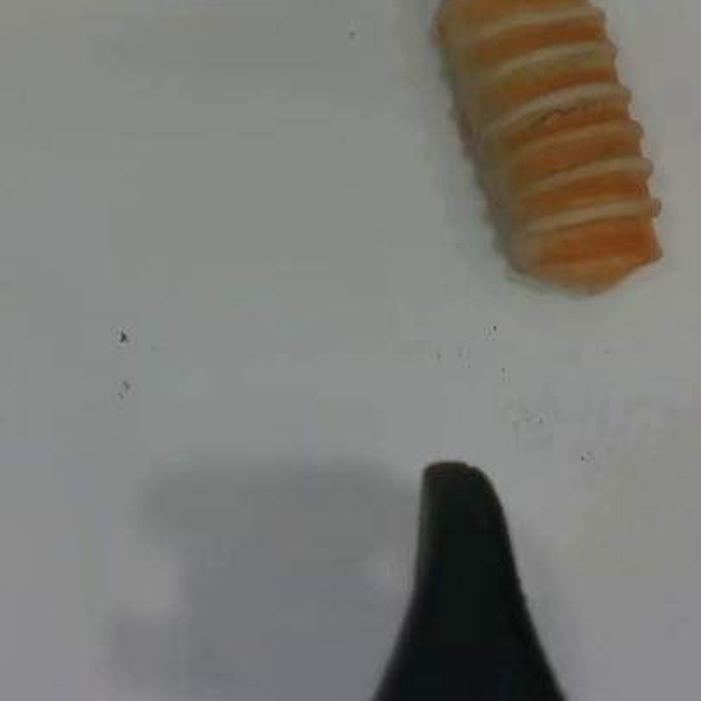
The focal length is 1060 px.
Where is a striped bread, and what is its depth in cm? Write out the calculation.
Location: (543, 103)
Opposite edges: (469, 143), (627, 91)
Size in the image = sqrt((627 - 469)^2 + (143 - 91)^2) = 166 px
True size ≈ 6.4 cm
Distance from the camera = focal length * true size / size in the image = 1060 * 6.4 / 166 = 40.9 cm
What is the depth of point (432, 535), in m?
0.109
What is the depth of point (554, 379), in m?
0.433
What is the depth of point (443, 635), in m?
0.091
